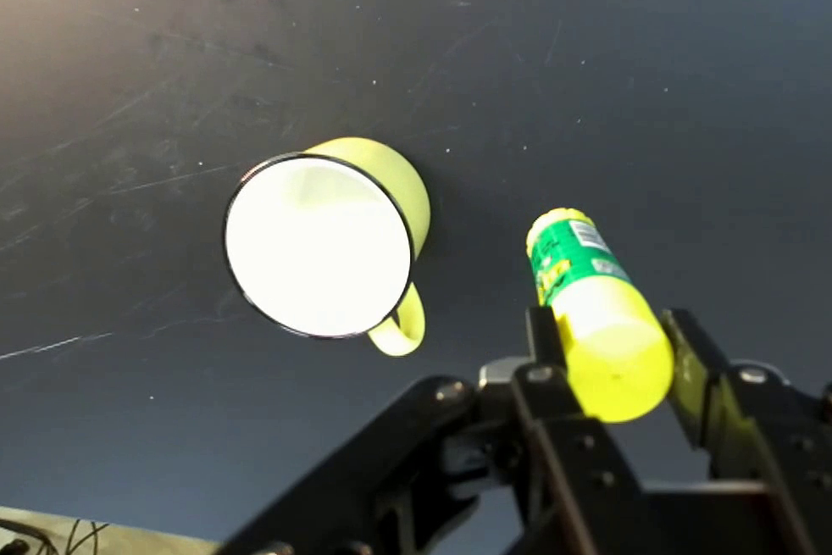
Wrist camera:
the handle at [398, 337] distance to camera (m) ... 0.399
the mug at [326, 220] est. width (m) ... 0.097
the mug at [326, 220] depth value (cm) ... 30.1
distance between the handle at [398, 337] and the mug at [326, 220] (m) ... 0.119
